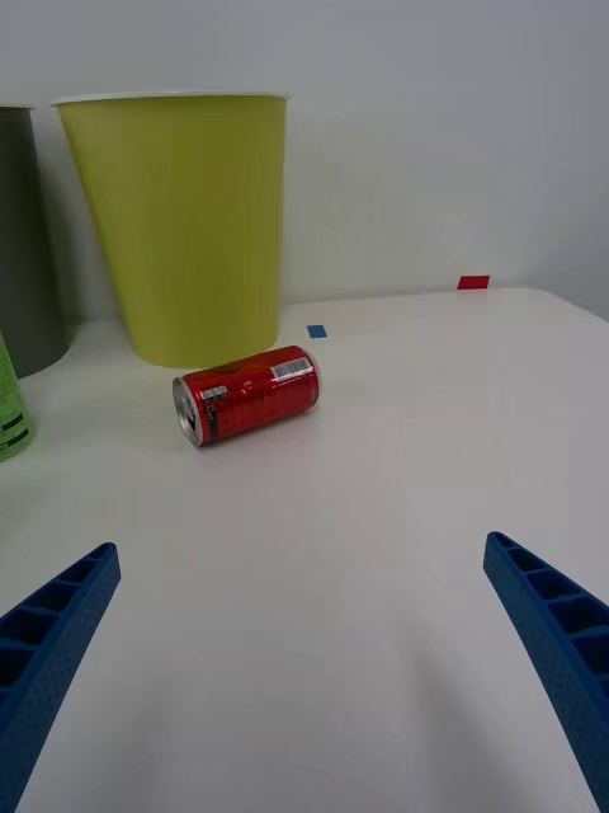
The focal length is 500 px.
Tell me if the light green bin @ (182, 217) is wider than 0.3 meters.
No.
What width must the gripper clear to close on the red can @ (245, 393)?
0.054 meters.
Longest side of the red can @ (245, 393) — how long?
0.113 meters.
